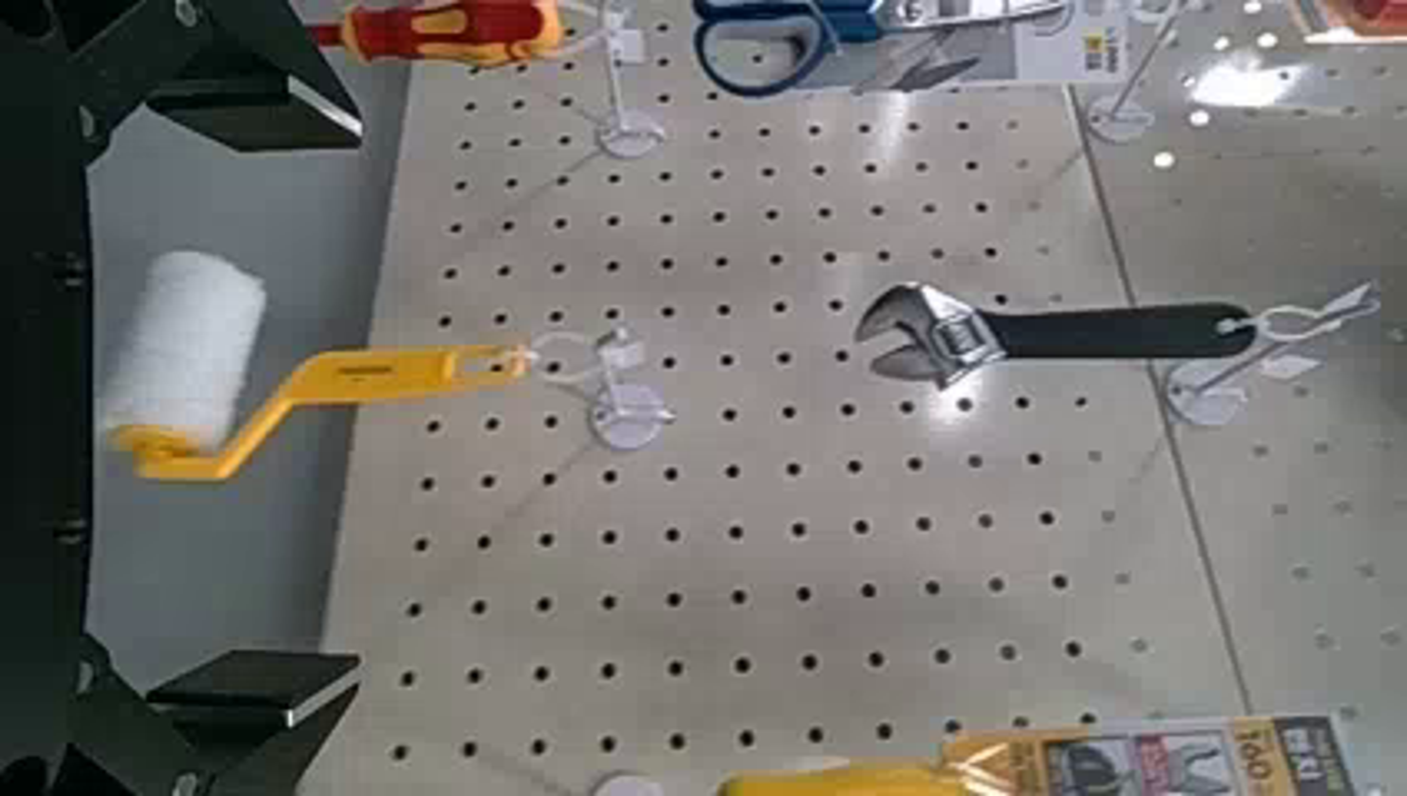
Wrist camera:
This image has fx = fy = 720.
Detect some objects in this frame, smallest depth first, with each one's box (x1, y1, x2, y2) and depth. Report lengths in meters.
- yellow paint roller: [100, 252, 531, 481]; 0.260 m
- white pegboard hook: [531, 328, 677, 451]; 0.347 m
- white pegboard hook: [1165, 282, 1380, 428]; 0.351 m
- white pegboard hook: [551, 0, 667, 159]; 0.413 m
- white pegboard hook: [1085, 0, 1195, 143]; 0.414 m

